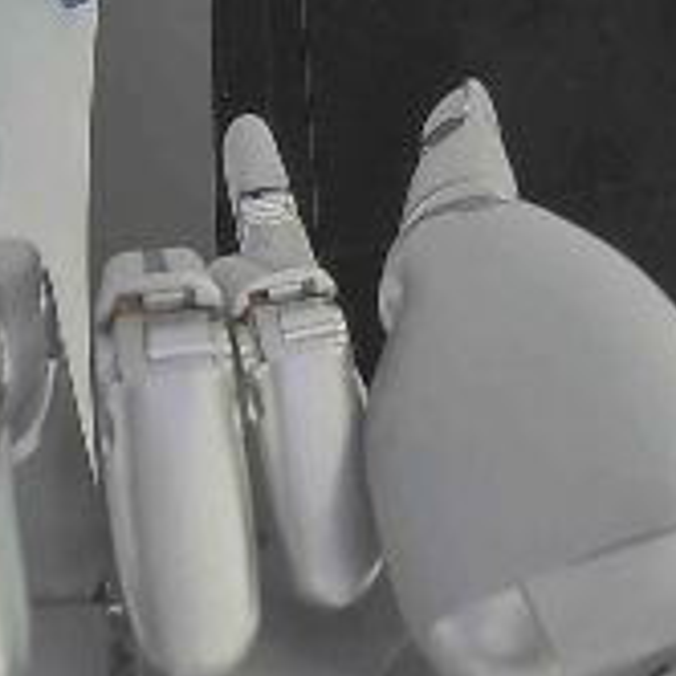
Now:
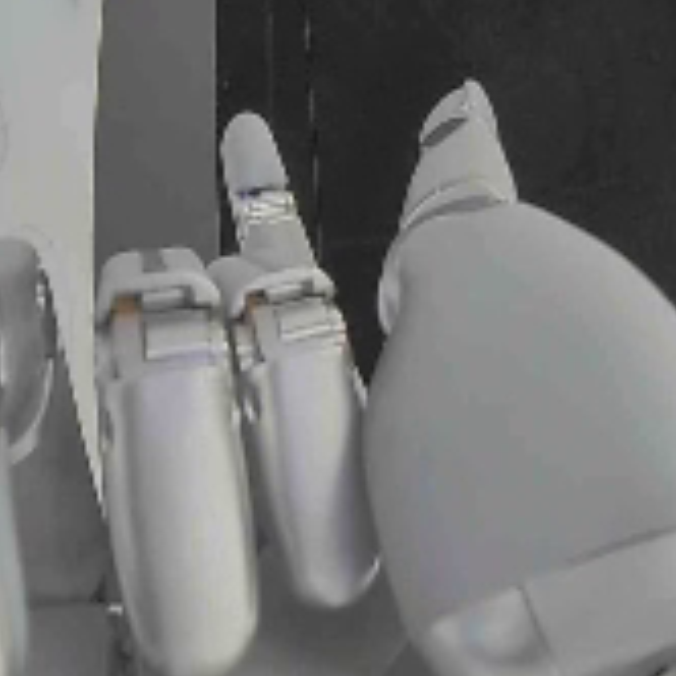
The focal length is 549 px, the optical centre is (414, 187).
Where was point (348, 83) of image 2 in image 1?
[345, 91]
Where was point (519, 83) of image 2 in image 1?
[519, 84]
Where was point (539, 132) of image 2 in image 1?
[537, 139]
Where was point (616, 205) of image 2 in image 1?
[615, 211]
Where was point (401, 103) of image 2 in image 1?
[400, 106]
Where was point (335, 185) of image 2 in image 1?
[334, 193]
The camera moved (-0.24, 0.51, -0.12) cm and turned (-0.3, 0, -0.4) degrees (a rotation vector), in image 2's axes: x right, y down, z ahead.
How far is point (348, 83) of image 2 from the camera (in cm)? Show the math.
Match in image 1: (345, 91)
Lens distortion: too large to triangulate
Depth by eye ≈ 85.2 cm
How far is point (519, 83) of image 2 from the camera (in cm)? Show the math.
Match in image 1: (519, 84)
Lens distortion: too large to triangulate
Depth by eye ≈ 87.2 cm
